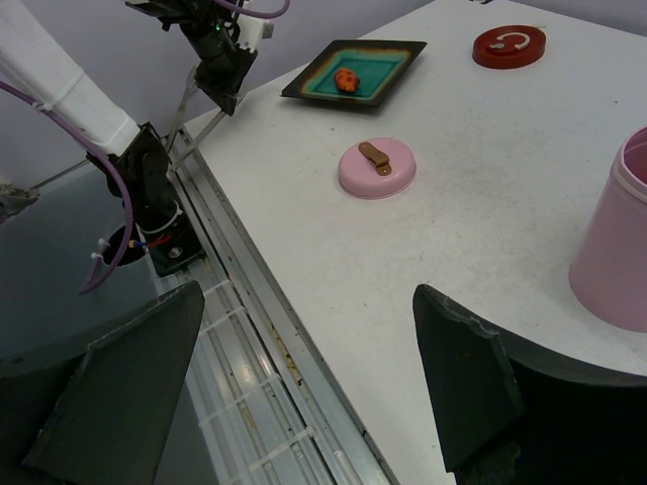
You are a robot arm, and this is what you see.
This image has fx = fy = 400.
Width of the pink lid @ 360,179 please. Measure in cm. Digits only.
10.4
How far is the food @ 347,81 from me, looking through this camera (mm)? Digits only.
699
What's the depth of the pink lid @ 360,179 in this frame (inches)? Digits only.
21.0
